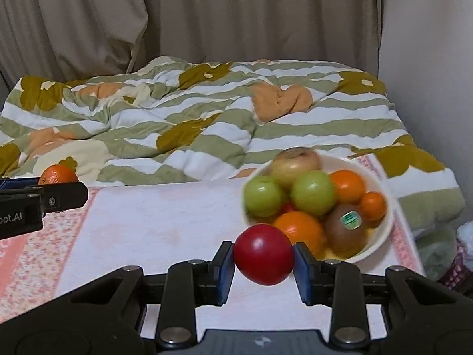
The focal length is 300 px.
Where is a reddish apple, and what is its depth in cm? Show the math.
Location: (262, 252)
Edges: (245, 276), (283, 233)
Size in pixels = sqrt((283 - 245)**2 + (276 - 233)**2) = 57 px
Actual size ~ 2.6 cm
Depth = focal length * actual size / size in pixels = 300 * 2.6 / 57 = 13.7 cm
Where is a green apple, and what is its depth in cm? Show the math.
Location: (314, 190)
Edges: (303, 174), (323, 214)
Size in pixels = sqrt((323 - 303)**2 + (214 - 174)**2) = 45 px
Actual size ~ 5.4 cm
Depth = focal length * actual size / size in pixels = 300 * 5.4 / 45 = 36.0 cm
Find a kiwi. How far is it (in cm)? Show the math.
Location: (345, 227)
Edges: (325, 236), (365, 224)
Size in pixels = sqrt((365 - 325)**2 + (236 - 224)**2) = 42 px
Actual size ~ 4.9 cm
Depth = focal length * actual size / size in pixels = 300 * 4.9 / 42 = 35.0 cm
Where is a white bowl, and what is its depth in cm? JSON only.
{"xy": [332, 163], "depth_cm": 44.3}
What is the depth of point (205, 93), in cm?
107.9
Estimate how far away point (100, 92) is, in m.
1.063
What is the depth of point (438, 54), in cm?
81.2
